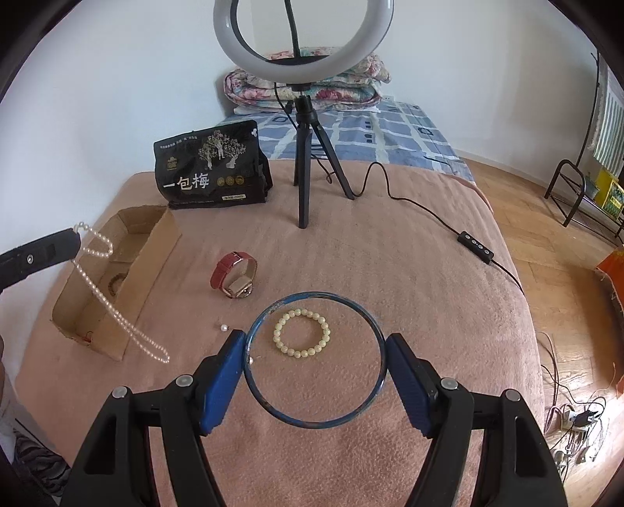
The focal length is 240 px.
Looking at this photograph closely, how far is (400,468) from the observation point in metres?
0.161

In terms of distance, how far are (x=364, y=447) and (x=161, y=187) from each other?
0.547 meters

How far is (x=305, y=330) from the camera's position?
26.5cm

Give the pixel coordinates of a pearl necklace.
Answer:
(117, 316)

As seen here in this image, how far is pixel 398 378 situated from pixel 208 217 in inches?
16.68

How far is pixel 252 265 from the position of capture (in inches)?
12.06

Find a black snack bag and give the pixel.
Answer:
(211, 167)

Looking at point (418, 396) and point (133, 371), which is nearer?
point (418, 396)

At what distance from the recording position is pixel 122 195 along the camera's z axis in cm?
51.5

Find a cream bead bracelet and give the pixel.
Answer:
(302, 332)

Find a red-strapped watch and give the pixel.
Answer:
(234, 274)

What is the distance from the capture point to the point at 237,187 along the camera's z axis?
1.310ft

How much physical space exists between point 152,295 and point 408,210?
450mm

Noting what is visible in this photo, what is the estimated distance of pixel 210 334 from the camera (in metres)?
0.264

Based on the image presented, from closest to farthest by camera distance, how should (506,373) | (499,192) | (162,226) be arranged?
(506,373) < (162,226) < (499,192)

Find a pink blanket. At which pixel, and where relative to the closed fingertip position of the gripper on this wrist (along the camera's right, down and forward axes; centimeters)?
(390,253), offset (10.9, -6.1, 20.4)

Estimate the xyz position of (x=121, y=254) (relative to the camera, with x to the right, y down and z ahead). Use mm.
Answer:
(-376, -32, 356)

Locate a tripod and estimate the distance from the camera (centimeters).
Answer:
(302,155), 33.1 centimeters

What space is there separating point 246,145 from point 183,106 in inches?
27.02

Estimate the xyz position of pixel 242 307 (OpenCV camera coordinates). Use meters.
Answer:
(-0.089, 0.046, 0.287)

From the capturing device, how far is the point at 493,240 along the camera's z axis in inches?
13.78

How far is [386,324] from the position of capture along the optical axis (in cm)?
26.3

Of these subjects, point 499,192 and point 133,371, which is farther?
point 499,192
